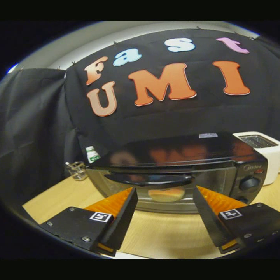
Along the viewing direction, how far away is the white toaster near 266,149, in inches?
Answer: 5.7
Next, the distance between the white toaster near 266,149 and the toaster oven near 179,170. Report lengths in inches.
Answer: 7.1
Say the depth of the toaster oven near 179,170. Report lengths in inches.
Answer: 5.6
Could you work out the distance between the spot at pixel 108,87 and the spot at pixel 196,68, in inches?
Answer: 19.8
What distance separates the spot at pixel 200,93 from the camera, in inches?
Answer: 19.0
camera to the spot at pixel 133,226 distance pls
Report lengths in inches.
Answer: 7.4
